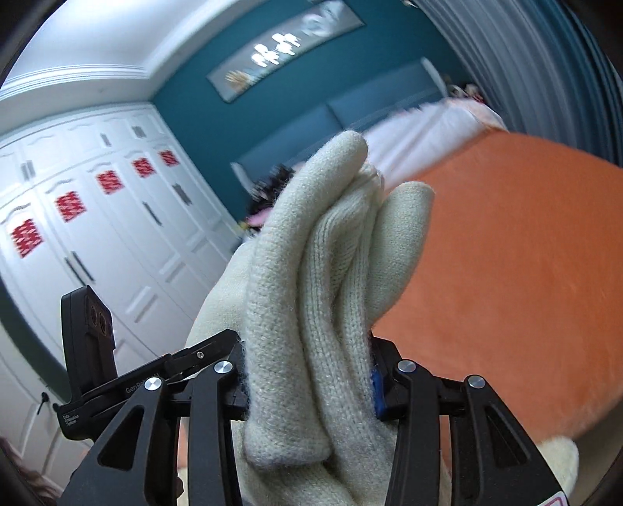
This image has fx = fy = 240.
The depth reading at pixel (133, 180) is 4.7 ft.
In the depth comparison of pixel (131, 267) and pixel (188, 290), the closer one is pixel (131, 267).
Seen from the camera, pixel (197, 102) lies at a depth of 5.9 ft.
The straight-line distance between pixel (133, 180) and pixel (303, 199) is 6.7 ft.
